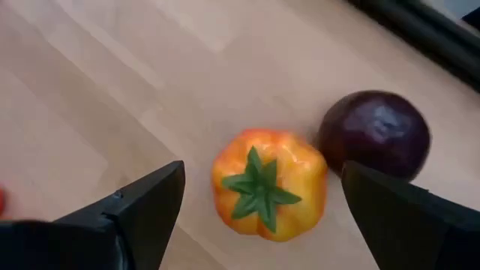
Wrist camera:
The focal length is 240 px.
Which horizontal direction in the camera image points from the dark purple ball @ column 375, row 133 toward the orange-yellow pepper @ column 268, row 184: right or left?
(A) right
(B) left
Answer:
(B)
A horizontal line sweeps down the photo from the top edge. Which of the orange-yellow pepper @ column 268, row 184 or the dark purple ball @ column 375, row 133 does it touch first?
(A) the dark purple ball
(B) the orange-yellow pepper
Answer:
(A)
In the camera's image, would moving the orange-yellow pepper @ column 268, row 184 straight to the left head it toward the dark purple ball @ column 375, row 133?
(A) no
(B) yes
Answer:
(A)
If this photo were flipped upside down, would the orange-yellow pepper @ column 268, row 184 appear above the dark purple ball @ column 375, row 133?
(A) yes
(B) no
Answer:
(A)
